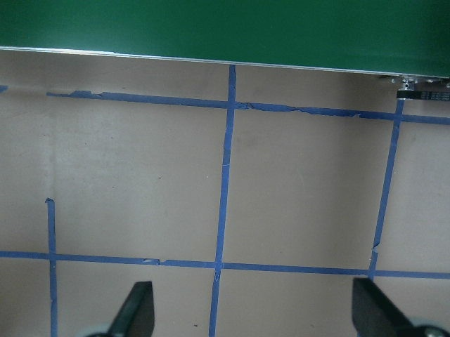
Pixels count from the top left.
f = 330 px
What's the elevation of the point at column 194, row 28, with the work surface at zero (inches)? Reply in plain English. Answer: Its height is 2.8 in.
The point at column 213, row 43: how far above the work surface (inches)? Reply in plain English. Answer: It's 2.9 in up.
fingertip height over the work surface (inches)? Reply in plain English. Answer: The tips are 12.4 in up.
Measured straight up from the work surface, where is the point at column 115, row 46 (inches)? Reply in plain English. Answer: It's 2.9 in up.
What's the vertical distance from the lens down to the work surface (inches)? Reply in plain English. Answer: The camera is at 18.1 in.
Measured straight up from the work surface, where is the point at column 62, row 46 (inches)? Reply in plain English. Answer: Its height is 2.9 in.
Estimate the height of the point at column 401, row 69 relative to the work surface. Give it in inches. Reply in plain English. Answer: Its height is 2.9 in.
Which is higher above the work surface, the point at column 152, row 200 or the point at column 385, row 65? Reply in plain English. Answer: The point at column 385, row 65 is higher.
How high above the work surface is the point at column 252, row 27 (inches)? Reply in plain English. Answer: It's 2.8 in up.
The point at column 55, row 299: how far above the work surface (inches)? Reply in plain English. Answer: It's 0.0 in up.
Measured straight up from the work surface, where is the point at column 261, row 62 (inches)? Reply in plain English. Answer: Its height is 2.9 in.
